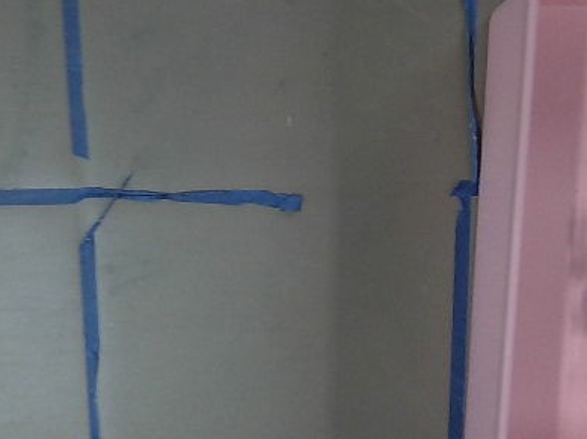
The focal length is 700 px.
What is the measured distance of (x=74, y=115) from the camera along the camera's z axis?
429 millimetres

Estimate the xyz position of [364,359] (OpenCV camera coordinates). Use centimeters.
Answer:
(4.6, 9.1, 45.4)

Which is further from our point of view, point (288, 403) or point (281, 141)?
point (288, 403)

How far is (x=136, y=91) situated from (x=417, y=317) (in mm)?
225

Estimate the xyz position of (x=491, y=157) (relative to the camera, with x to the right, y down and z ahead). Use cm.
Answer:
(11.3, -3.5, 39.8)

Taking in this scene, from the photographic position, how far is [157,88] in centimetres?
42.6

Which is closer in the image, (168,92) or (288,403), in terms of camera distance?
(168,92)

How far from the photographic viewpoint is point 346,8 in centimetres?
41.8

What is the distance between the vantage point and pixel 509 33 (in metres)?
0.368

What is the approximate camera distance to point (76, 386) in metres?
0.457

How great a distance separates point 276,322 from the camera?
0.450 metres

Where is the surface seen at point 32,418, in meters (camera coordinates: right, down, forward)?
(-0.171, 0.130, 0.460)

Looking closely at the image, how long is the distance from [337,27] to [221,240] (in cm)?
14.8

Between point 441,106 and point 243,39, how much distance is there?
12.6 centimetres

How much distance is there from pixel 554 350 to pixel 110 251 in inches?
11.48

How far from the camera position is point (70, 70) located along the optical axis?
424 millimetres

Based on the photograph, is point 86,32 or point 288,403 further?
point 288,403

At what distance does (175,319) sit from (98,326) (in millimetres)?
49

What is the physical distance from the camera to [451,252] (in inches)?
17.39

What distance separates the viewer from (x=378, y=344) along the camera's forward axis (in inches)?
17.80

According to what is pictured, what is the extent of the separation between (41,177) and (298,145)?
6.25 inches
